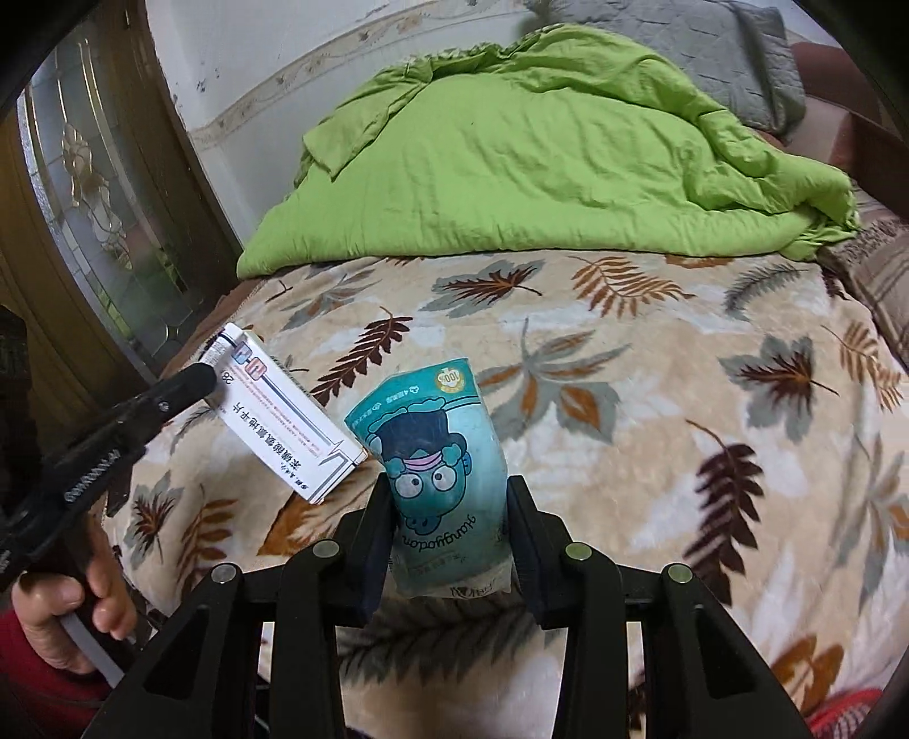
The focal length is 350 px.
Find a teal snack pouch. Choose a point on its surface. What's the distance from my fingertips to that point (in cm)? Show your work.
Where the fingertips would meet: pixel (450, 489), depth ~ 12.9 cm
Teal snack pouch: pixel (432, 432), depth ~ 10.9 cm
Ahead = object depth - fingertip depth = 10.9 - 12.9 = -2.0 cm
Right of the fingertips ~ -0.6 cm
Down from the fingertips ~ -2.4 cm
Distance = sqrt(ahead**2 + right**2 + down**2) = sqrt((-2.0)**2 + (-0.6)**2 + (-2.4)**2) = 3.2 cm
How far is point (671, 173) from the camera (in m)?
0.41
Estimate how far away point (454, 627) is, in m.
0.17
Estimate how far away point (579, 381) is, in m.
0.28
